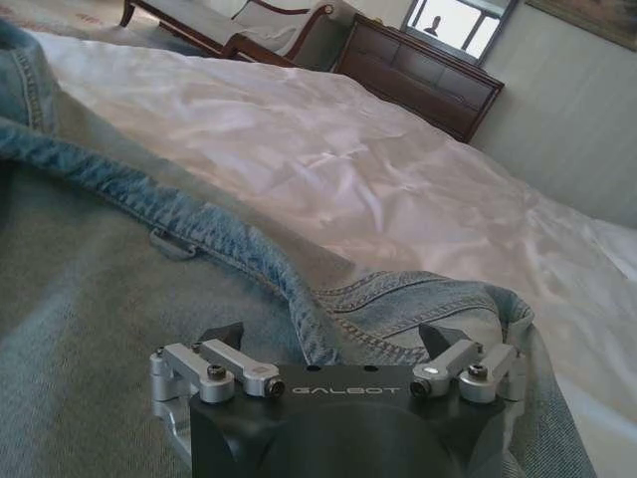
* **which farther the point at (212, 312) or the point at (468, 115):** the point at (468, 115)
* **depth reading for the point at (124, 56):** 24.6in
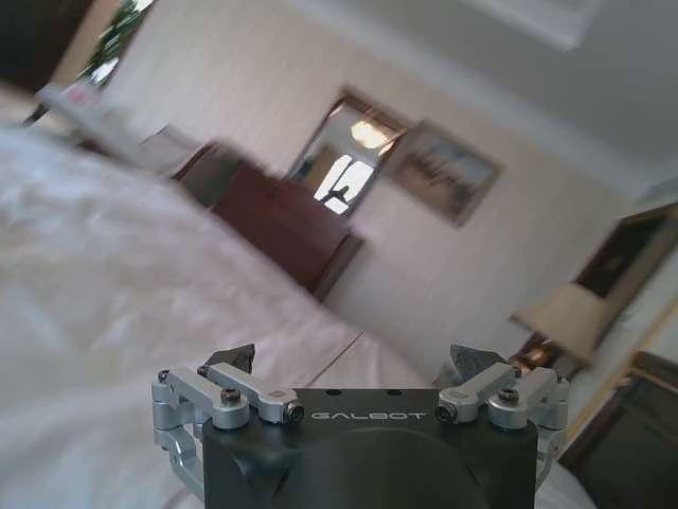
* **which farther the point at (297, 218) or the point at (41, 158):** the point at (297, 218)
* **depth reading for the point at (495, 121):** 133.7in
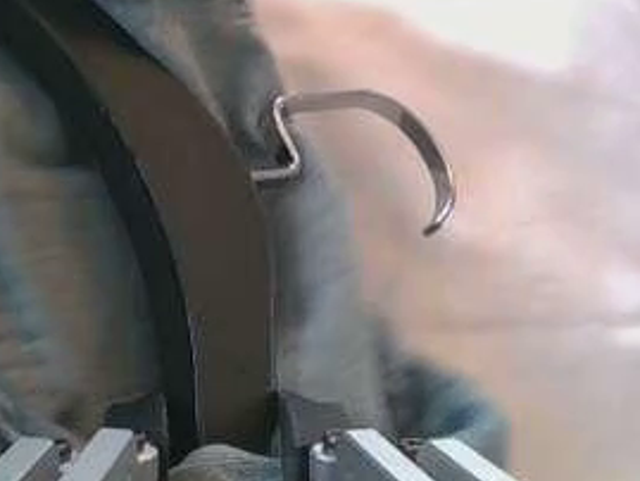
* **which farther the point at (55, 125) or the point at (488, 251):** the point at (488, 251)
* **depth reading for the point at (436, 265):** 13.3in
